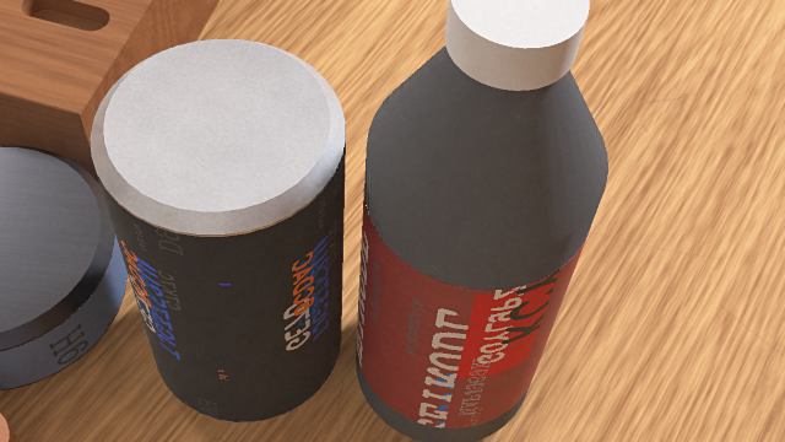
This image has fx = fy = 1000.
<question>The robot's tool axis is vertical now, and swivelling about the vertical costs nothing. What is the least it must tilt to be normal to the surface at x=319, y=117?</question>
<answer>about 0 deg</answer>
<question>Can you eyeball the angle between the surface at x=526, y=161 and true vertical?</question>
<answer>about 28 deg</answer>
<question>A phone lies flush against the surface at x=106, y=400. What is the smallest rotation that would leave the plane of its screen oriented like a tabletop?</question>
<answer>about 0 deg</answer>
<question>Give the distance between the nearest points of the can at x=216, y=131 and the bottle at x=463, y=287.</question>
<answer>about 0.006 metres</answer>
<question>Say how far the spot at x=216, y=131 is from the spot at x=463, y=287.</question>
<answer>about 0.075 metres</answer>
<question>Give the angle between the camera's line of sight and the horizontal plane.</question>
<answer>about 55 deg</answer>
